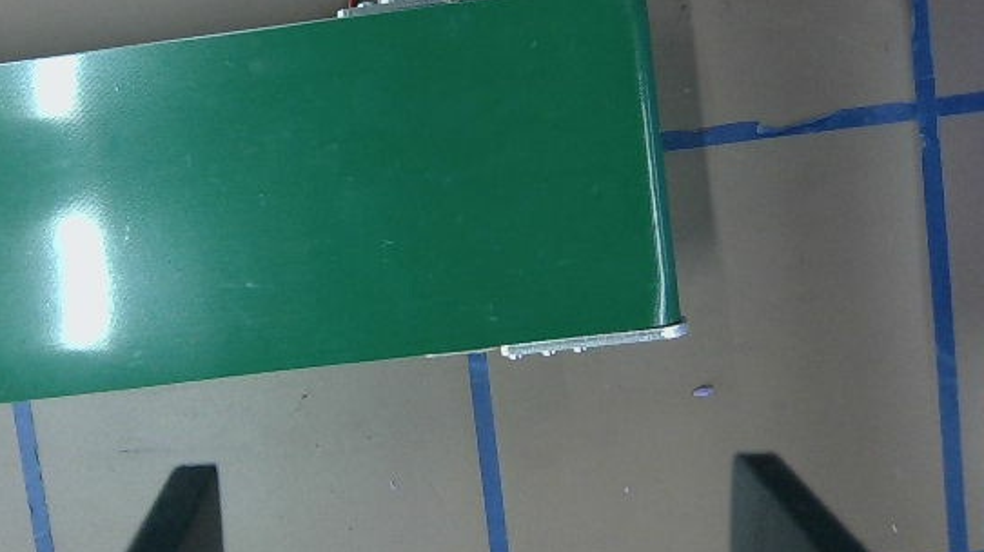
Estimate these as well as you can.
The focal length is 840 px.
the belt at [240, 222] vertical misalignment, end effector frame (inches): up: 0.6
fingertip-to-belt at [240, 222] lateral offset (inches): left: 3.4
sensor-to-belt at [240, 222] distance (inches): 14.4
